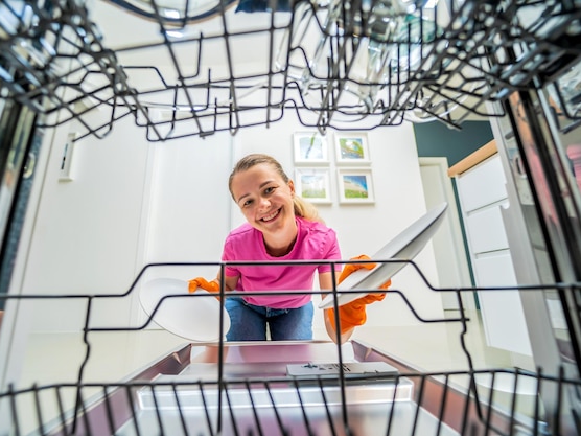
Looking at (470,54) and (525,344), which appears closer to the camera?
(470,54)

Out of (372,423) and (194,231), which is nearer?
(372,423)

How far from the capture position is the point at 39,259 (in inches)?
10.6

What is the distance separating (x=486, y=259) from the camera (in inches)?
49.2

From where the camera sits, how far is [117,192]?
2.13 meters

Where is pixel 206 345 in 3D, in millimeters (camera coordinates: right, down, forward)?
(-177, 266, 588)

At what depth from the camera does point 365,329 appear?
1984 mm

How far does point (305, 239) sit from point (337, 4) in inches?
24.0

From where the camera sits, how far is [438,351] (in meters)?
1.28

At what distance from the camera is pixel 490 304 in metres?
1.21

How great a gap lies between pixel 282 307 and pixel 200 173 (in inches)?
67.2

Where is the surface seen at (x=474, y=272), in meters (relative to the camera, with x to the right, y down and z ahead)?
(0.85, 0.25, 1.36)

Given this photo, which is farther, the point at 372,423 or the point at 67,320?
the point at 67,320

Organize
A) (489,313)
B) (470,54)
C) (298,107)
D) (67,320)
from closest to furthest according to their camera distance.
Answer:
(470,54) < (298,107) < (489,313) < (67,320)

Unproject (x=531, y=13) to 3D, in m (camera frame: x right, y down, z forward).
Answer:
(0.24, -0.20, 0.29)

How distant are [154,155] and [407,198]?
2082mm

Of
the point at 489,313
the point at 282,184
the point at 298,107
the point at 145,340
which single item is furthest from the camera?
the point at 145,340

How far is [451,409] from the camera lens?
0.29m

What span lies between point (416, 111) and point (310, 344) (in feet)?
1.55

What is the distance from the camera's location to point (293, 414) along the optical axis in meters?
0.29

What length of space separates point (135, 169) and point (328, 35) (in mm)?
2306

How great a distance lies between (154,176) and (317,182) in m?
1.29

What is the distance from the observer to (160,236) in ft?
7.00
